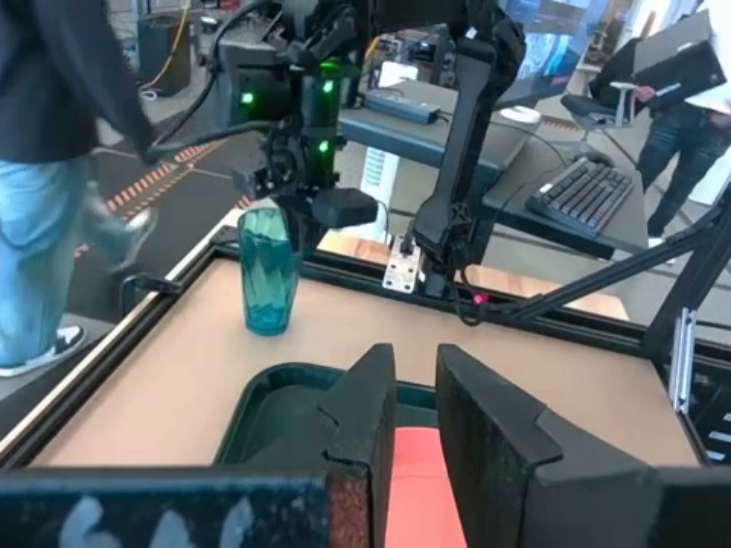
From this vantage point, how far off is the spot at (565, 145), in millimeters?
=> Close to 1793 millimeters.
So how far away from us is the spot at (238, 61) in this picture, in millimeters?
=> About 440 millimeters from the camera.
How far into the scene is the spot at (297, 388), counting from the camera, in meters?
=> Depth: 0.643 meters.
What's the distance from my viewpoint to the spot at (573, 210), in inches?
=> Maybe 48.8 inches.
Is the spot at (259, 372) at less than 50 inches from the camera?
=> Yes
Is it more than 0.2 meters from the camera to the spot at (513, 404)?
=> No
